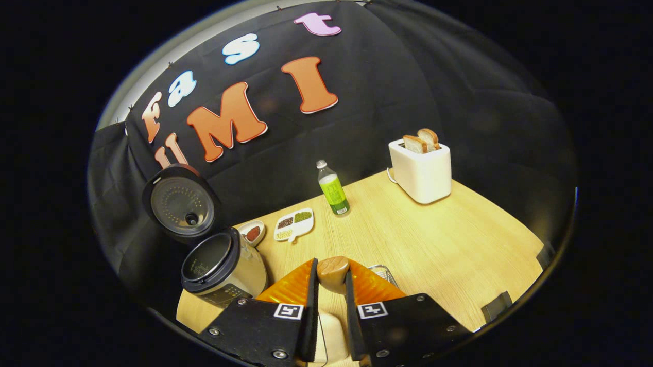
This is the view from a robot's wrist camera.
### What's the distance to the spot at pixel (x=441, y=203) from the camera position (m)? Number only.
0.372

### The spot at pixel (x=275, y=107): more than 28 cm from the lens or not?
yes

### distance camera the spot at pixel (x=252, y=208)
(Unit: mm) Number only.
793

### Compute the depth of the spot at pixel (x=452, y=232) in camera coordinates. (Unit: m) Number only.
0.268

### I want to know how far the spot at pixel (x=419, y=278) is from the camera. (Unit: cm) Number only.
21.5

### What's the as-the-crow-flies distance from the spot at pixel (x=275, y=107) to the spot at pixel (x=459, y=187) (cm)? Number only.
74.7

